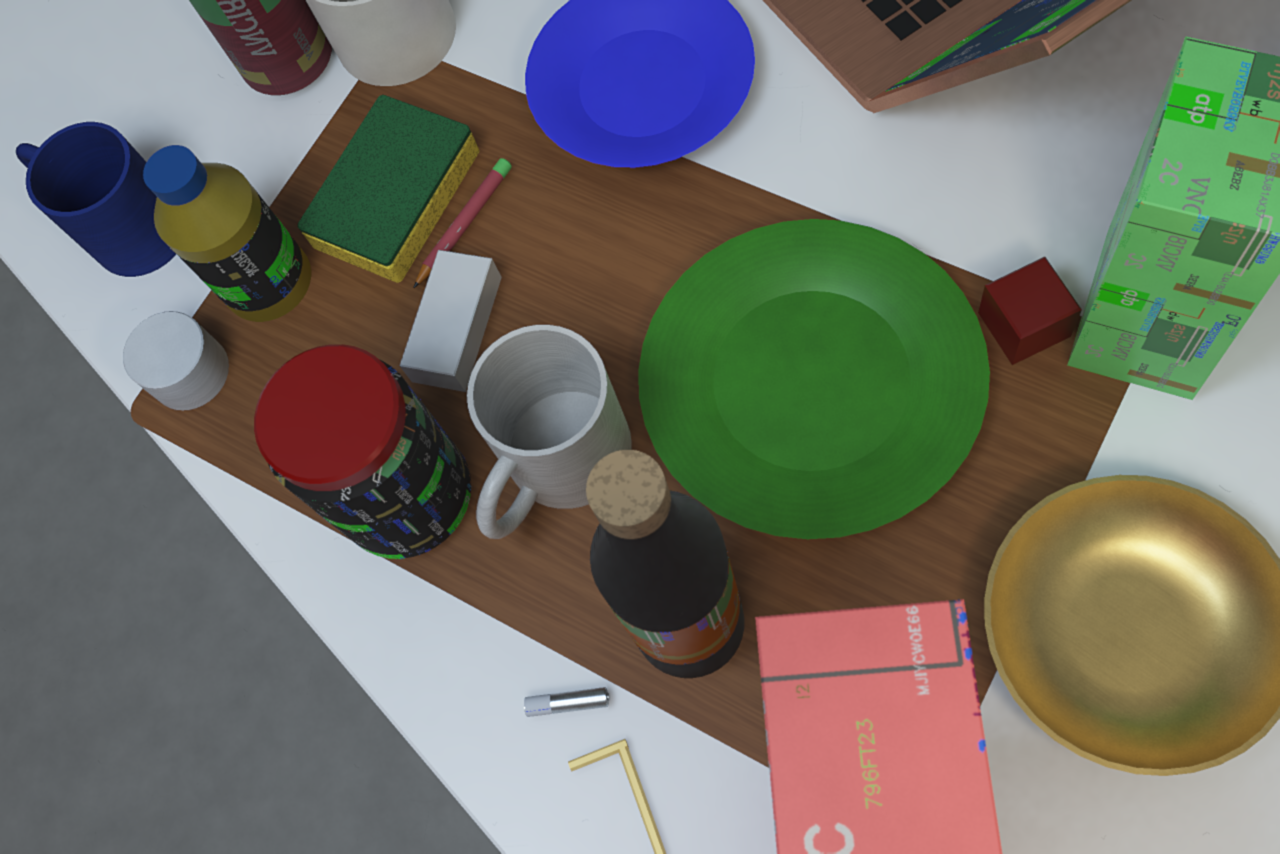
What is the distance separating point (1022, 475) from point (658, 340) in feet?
0.708

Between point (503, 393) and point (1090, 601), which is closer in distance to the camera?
point (1090, 601)

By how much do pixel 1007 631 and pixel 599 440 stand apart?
22.9 cm

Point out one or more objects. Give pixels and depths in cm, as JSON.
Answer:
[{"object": "pen", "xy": [466, 216], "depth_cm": 79.3}]

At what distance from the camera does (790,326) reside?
2.432 feet

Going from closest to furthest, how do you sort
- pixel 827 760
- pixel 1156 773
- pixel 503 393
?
pixel 827 760 → pixel 1156 773 → pixel 503 393

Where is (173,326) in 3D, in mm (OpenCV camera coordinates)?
(-277, -60, 761)

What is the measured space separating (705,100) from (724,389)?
0.196 meters

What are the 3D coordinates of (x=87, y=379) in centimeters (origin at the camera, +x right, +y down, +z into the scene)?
(-79.5, -6.8, 184.3)

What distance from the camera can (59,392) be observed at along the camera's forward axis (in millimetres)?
1841

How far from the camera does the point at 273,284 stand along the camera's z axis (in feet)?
2.516

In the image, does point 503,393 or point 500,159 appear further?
point 500,159

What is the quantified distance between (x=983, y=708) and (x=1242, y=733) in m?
0.120

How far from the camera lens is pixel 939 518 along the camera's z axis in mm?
693

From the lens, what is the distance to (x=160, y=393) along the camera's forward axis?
75.6 centimetres

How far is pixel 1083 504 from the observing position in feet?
2.170

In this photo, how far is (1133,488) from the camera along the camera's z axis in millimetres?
655

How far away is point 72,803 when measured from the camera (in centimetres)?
162.0
